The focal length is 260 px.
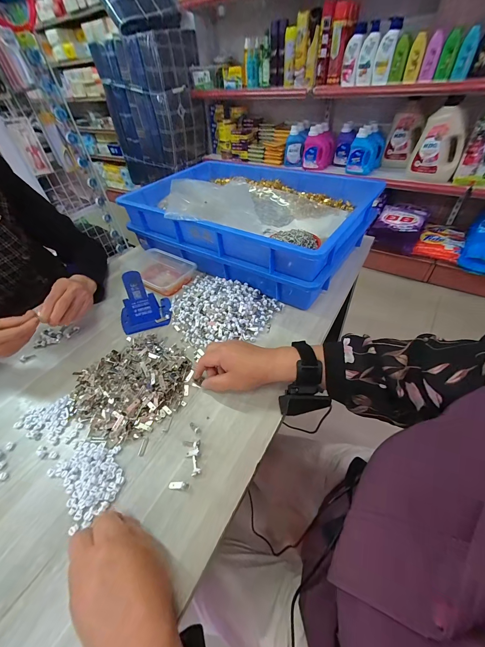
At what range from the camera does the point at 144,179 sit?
2.259 meters

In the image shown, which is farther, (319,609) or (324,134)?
(324,134)

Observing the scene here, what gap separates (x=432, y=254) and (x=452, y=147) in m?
0.497

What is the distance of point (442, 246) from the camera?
1.413m

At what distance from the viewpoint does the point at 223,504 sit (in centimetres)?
30.8

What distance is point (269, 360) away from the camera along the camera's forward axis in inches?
14.33

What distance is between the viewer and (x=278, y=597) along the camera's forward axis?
0.390 m

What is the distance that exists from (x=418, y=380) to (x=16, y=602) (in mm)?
478

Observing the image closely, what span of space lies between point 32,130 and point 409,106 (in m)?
1.780

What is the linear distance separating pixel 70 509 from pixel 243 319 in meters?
0.359

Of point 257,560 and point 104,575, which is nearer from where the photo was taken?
point 104,575

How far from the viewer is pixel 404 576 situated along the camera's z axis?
18.4cm

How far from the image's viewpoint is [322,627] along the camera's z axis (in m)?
0.283

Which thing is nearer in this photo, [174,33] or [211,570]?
[211,570]

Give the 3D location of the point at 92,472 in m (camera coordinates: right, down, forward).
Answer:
(-0.191, 0.189, 0.333)

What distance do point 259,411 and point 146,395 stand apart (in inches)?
6.70

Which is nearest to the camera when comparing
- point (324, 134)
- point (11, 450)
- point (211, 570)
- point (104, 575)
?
point (104, 575)

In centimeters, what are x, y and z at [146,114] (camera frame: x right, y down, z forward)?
(-66.3, -143.7, 179.9)

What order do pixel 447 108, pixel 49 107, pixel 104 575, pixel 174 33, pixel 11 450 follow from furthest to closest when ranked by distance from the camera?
pixel 174 33 > pixel 49 107 > pixel 447 108 > pixel 11 450 > pixel 104 575

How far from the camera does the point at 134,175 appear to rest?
2.268 meters

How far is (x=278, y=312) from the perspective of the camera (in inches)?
20.60

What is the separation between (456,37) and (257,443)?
1368 millimetres

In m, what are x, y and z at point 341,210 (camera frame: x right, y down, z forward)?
(0.244, -0.278, 0.646)
